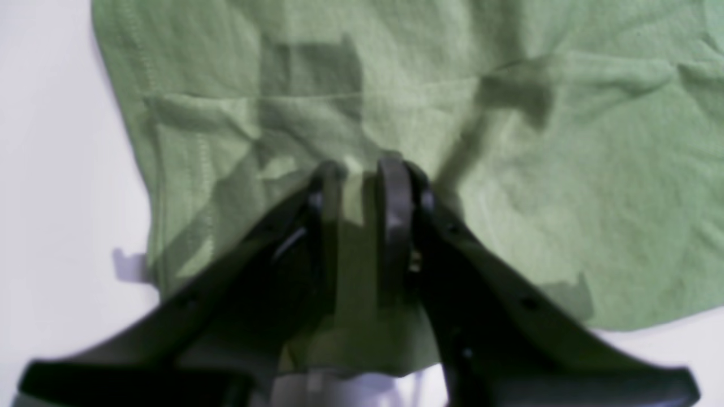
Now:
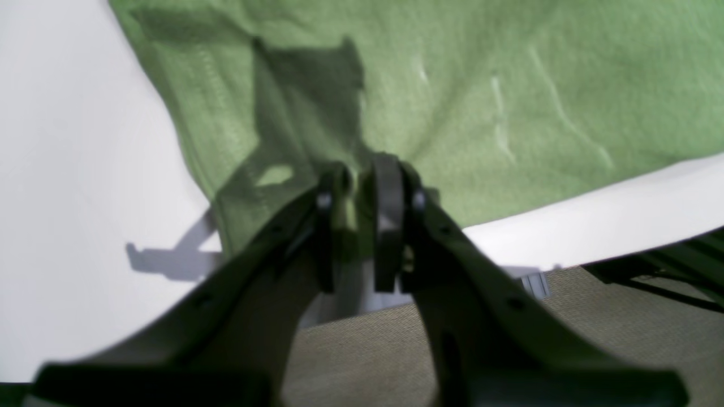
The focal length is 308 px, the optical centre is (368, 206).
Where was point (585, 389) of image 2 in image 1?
on the gripper
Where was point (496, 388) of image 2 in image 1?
on the gripper
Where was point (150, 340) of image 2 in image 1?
on the gripper
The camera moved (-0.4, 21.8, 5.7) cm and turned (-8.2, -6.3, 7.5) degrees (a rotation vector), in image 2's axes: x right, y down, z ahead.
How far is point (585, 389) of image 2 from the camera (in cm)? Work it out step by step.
Same point in image 1: it moves with the camera, so can't triangulate
Depth ≈ 3.9 cm
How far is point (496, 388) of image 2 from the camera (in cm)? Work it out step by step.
Same point in image 1: it moves with the camera, so can't triangulate
Depth ≈ 4.0 cm
